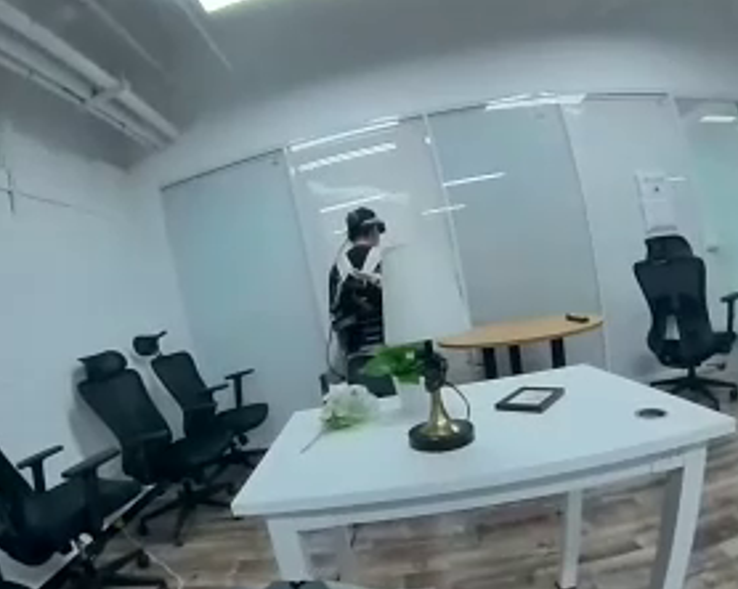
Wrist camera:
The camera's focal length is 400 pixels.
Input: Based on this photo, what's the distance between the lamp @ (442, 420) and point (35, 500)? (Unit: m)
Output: Approximately 1.545 m.
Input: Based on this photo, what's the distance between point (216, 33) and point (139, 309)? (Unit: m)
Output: Approximately 2.282 m.
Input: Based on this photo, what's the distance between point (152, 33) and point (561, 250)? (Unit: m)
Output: Approximately 3.476 m.
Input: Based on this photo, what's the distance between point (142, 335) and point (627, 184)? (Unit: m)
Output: Approximately 3.749 m.
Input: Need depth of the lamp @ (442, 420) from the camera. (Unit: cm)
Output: The depth is 72.2 cm.
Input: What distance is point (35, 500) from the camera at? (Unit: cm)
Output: Around 107.8 cm.
